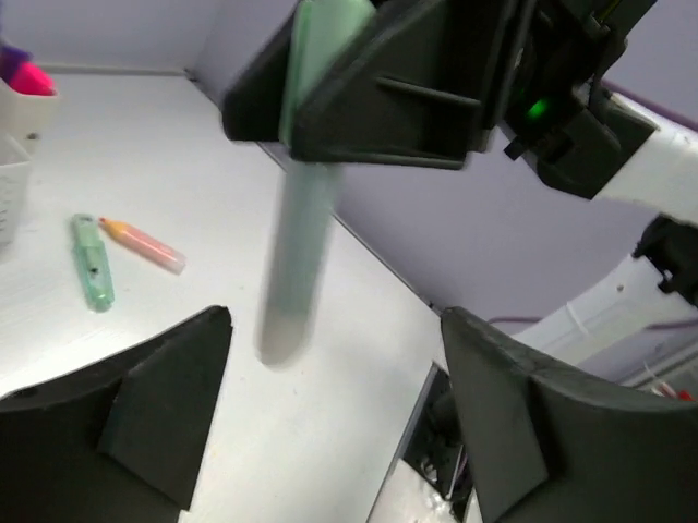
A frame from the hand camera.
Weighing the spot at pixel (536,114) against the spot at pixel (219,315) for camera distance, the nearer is the spot at pixel (219,315).
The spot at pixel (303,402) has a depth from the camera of 0.491 m.
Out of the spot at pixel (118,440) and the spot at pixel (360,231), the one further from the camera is the spot at pixel (360,231).
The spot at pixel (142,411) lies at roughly 0.090 m from the camera.
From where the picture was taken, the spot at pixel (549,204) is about 0.715 m away.
